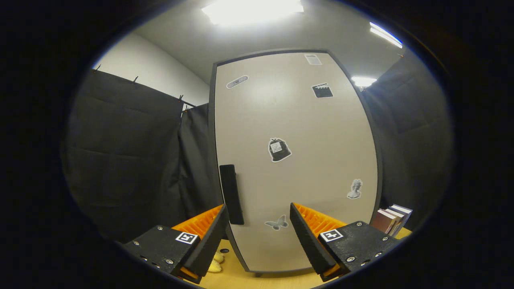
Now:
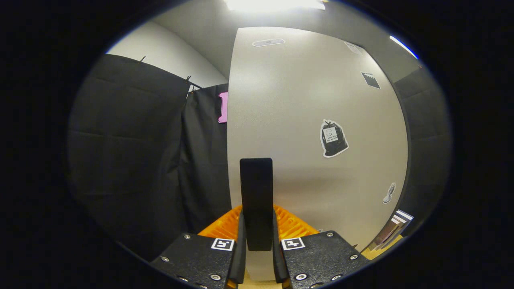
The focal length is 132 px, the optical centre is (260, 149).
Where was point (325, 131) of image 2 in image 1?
[272, 145]
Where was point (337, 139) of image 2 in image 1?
[282, 150]
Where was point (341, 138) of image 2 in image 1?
[285, 148]
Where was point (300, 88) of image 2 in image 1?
[254, 117]
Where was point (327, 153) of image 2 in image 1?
[274, 159]
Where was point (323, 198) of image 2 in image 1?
[276, 193]
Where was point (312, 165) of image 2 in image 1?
[264, 171]
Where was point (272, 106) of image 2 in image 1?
[235, 133]
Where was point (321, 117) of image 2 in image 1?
[270, 135]
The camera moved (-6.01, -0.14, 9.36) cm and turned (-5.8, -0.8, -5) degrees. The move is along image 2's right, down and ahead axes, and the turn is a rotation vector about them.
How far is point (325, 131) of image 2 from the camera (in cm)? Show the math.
In image 1: (272, 145)
Lens distortion: too large to triangulate
Depth ≈ 16.4 cm
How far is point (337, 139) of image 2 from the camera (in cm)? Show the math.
In image 1: (282, 150)
Lens distortion: too large to triangulate
Depth ≈ 16.2 cm
